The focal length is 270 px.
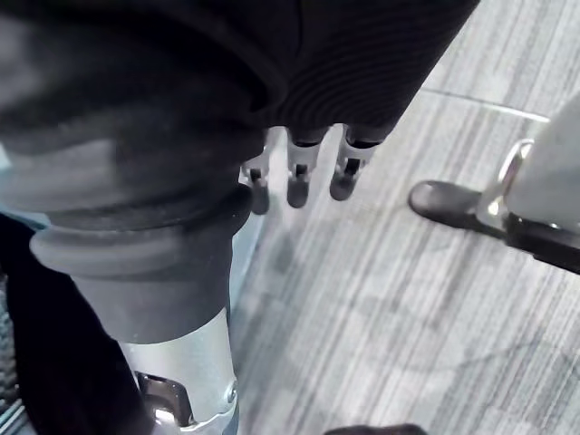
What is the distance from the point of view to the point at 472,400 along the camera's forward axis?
468 millimetres

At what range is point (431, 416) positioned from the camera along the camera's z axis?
1.571ft

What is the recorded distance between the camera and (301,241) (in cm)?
56.7

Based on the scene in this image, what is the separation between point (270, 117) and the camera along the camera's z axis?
0.07 meters

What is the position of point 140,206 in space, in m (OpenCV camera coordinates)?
(-0.029, -0.005, 0.056)

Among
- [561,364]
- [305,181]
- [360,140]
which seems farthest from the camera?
[561,364]

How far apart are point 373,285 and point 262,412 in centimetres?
33.8

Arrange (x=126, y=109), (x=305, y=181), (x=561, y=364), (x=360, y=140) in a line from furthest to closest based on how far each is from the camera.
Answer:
(x=561, y=364), (x=305, y=181), (x=360, y=140), (x=126, y=109)

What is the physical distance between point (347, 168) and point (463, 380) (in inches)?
20.35

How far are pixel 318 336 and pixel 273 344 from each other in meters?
0.10

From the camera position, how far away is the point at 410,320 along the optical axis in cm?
50.2

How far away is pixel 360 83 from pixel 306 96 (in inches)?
0.51

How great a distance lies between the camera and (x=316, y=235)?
1.838 feet

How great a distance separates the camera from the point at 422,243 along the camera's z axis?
20.02 inches

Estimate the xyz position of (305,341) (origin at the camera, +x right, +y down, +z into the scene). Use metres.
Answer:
(0.048, 0.224, 0.544)

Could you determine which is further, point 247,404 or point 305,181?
point 247,404

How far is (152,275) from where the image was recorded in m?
0.07

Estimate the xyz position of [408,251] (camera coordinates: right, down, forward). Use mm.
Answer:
(238, 43, 514)

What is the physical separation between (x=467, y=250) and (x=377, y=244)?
0.500ft

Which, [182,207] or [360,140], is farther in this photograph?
[360,140]

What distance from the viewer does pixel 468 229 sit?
49.3cm

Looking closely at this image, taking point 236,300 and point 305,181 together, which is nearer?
point 305,181

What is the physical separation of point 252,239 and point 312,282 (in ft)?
0.48
